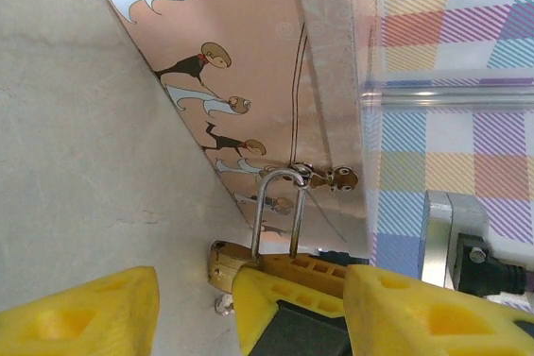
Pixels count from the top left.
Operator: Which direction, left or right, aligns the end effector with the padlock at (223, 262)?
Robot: Left
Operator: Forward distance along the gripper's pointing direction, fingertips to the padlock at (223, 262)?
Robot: 9.0 centimetres
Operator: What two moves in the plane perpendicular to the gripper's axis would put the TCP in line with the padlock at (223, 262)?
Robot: 1.4 centimetres to the left, 7.8 centimetres down
